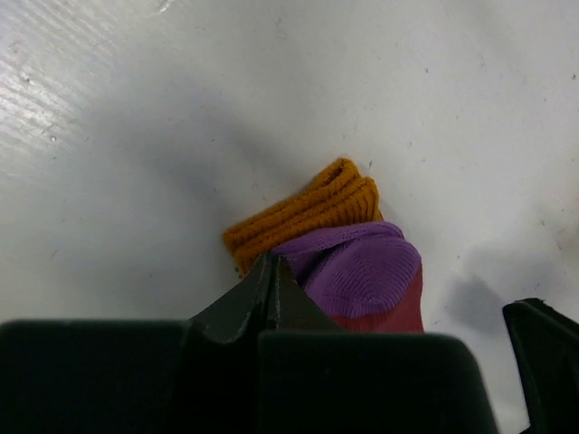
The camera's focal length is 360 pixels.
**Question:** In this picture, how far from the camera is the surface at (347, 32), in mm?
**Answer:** About 145 millimeters.

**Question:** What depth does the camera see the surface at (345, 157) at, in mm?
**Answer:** About 169 millimeters.

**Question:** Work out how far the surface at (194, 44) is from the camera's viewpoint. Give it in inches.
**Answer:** About 4.9 inches.

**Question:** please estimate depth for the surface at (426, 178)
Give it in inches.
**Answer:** About 7.7 inches.

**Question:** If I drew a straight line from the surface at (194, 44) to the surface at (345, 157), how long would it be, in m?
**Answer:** About 0.082 meters.

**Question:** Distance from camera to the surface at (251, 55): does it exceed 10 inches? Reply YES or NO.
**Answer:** NO.

